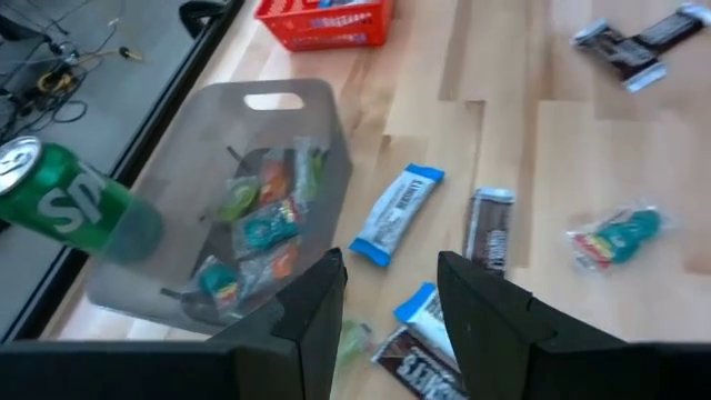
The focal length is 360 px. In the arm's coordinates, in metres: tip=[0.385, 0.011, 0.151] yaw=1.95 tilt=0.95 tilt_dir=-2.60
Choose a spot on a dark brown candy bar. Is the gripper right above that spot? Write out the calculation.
Dark brown candy bar: at (423, 372)
Spot straight below the gripper: (429, 356)
Error right in the picture ~ -0.005 m
Error up in the picture ~ -0.009 m
Picture right, in the arm's axes = (cos(yaw), sin(yaw)) = (cos(1.95), sin(1.95)) = (-0.370, 0.929)
Picture up, in the arm's axes = (-sin(yaw), cos(yaw)) = (-0.929, -0.370)
Move = error right * picture right + error up * picture up = -0.005 * (-0.370, 0.929) + (-0.009) * (-0.929, -0.370) = (0.010, -0.001) m
Goal = tip + move = (0.385, 0.011) + (0.010, -0.001) = (0.395, 0.010) m
Length of the move = sqrt(0.010**2 + (-0.001)**2) = 0.010 m
Lined up (within 0.02 m)? 0.010 < 0.02, so yes
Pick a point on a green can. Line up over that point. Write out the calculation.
Green can: at (62, 200)
Spot straight below the gripper: (429, 356)
Error right in the picture ~ -0.248 m
Error up in the picture ~ 0.103 m
Picture right, in the arm's axes = (cos(yaw), sin(yaw)) = (cos(1.95), sin(1.95)) = (-0.370, 0.929)
Picture up, in the arm's axes = (-sin(yaw), cos(yaw)) = (-0.929, -0.370)
Move = error right * picture right + error up * picture up = -0.248 * (-0.370, 0.929) + 0.103 * (-0.929, -0.370) = (-0.004, -0.269) m
Goal = tip + move = (0.385, 0.011) + (-0.004, -0.269) = (0.381, -0.258) m
Length of the move = sqrt((-0.004)**2 + (-0.269)**2) = 0.269 m
Lined up already (within 0.02 m)? 0.269 >= 0.02, so no
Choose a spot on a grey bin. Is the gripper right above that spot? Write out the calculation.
Grey bin: at (220, 137)
Spot straight below the gripper: (429, 356)
Error right in the picture ~ -0.175 m
Error up in the picture ~ 0.201 m
Picture right, in the arm's axes = (cos(yaw), sin(yaw)) = (cos(1.95), sin(1.95)) = (-0.370, 0.929)
Picture up, in the arm's axes = (-sin(yaw), cos(yaw)) = (-0.929, -0.370)
Move = error right * picture right + error up * picture up = -0.175 * (-0.370, 0.929) + 0.201 * (-0.929, -0.370) = (-0.122, -0.237) m
Goal = tip + move = (0.385, 0.011) + (-0.122, -0.237) = (0.263, -0.226) m
Length of the move = sqrt((-0.122)**2 + (-0.237)**2) = 0.267 m
Lined up (within 0.02 m)? 0.267 >= 0.02, so no
